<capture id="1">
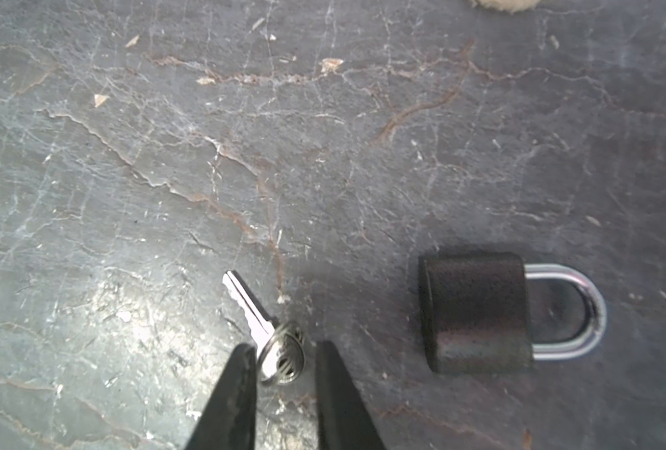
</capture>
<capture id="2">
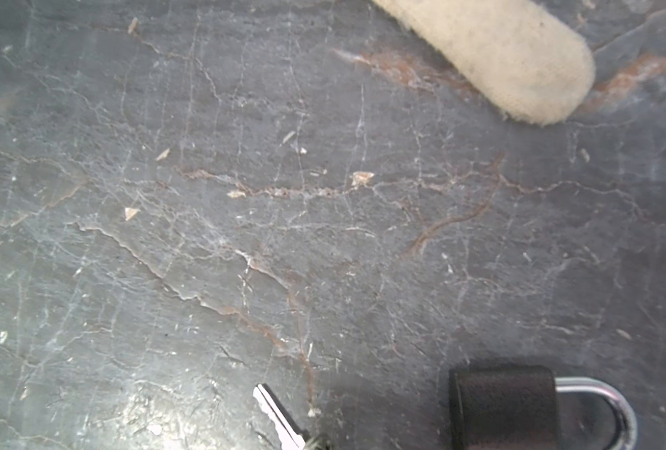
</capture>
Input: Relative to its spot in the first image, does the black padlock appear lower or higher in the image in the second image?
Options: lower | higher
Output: lower
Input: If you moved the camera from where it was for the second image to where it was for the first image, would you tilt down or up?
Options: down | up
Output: down
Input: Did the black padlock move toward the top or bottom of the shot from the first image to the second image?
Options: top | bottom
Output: bottom
